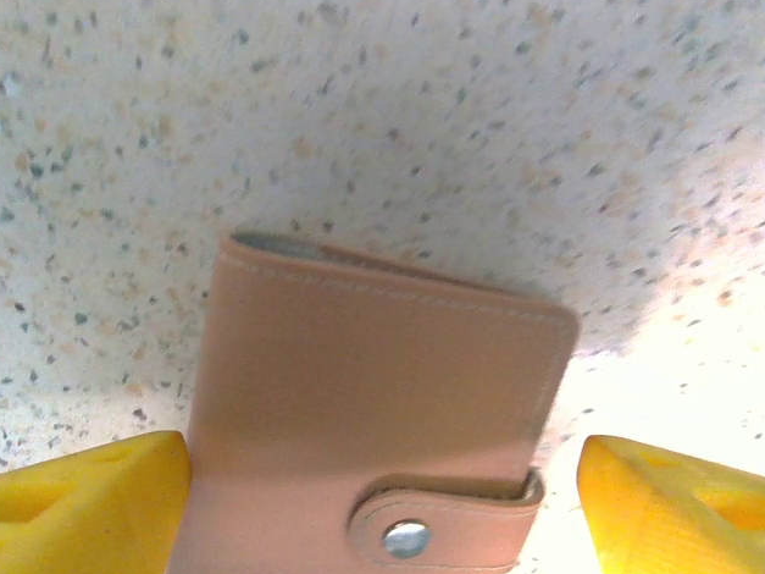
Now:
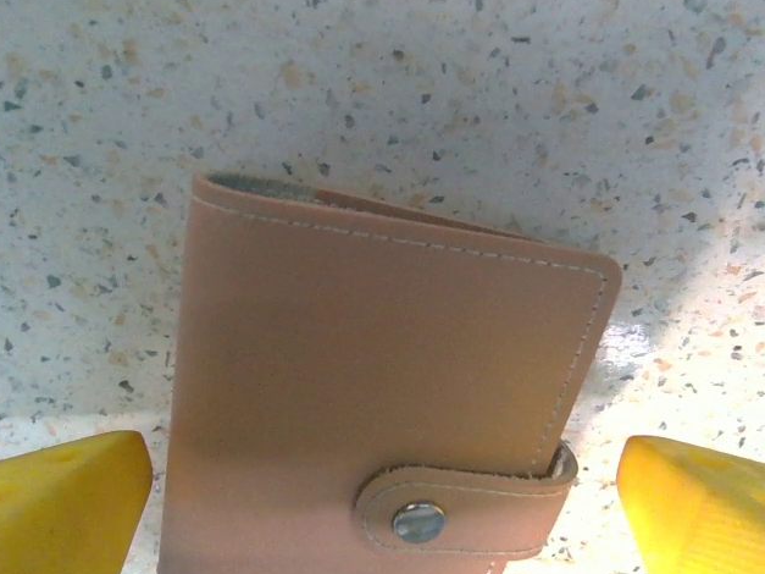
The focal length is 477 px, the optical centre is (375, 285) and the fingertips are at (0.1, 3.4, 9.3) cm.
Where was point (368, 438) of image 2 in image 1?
[362, 463]
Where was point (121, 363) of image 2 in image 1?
[137, 393]
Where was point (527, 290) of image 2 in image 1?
[500, 336]
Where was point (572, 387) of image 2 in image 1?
[539, 420]
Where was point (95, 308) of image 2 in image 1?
[117, 343]
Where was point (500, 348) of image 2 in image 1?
[478, 385]
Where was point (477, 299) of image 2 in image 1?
[458, 343]
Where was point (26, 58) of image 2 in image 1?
[74, 128]
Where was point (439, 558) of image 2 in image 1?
[424, 573]
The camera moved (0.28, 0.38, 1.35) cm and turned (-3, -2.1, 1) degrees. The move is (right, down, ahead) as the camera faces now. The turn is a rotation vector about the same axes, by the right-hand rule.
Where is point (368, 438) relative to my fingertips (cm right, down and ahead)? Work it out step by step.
In image 1: (362, 463)
Lens distortion: small
Without the rotation = (362, 463) rotated by (3, 2.1, -1) degrees = (382, 435)
Parallax in x = 382 - 368 = 14 px
Pixels from centre = 382 - 375 = 7 px
Depth = (focal length × move right - pixels from centre × move ahead) / parallax = (477 × 0.28 - 7 × 1.35) / 14 = (133.56 - 9.45) / 14 = 124.11 / 14 = 8.9 cm
Right of the camera = (x - centre x) × depth / focal length = (368 - 375) × 8.9 / 477 = -0.1 cm
Down from the camera = (y - centre y) × depth / focal length = (438 - 285) × 8.9 / 477 = 2.9 cm
From the fingertips = (right, down, depth) - fingertips = (-0.1, 2.9, 8.9) - (0.1, 3.4, 9.3) = (-0.2, -0.5, -0.4) cm
Would closing now pinch that exact spot? yes
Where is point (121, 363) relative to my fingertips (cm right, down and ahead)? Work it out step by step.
In image 1: (137, 393)
Lens distortion: small
Without the rotation = (137, 393) rotated by (3, 2.1, -1) degrees = (162, 369)
Parallax in x = 162 - 121 = 41 px
Pixels from centre = 162 - 375 = -213 px
Depth = (focal length × move right - pixels from centre × move ahead) / parallax = (477 × 0.28 - (-213) × 1.35) / 41 = (133.56 - (-287.55)) / 41 = 421.11 / 41 = 10.3 cm
Right of the camera = (x - centre x) × depth / focal length = (121 - 375) × 10.3 / 477 = -5.5 cm
Down from the camera = (y - centre y) × depth / focal length = (363 - 285) × 10.3 / 477 = 1.7 cm
From the fingertips = (right, down, depth) - fingertips = (-5.5, 1.7, 10.3) - (0.1, 3.4, 9.3) = (-5.6, -1.7, 1.0) cm
Would closing now pinch that exact spot? no
